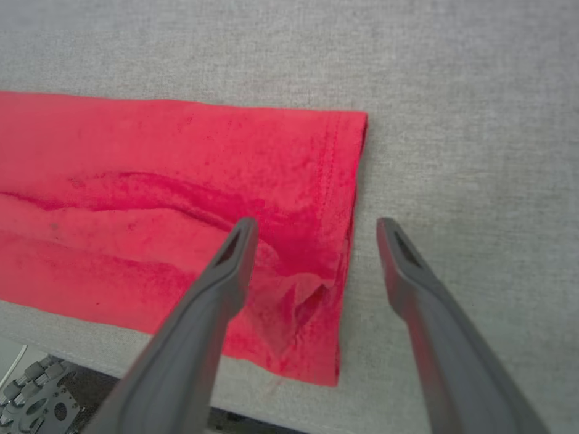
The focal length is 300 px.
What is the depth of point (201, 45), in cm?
16.9
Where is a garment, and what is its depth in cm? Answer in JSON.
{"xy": [88, 192], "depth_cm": 17.3}
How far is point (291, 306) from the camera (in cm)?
14.2
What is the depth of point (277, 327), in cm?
14.3
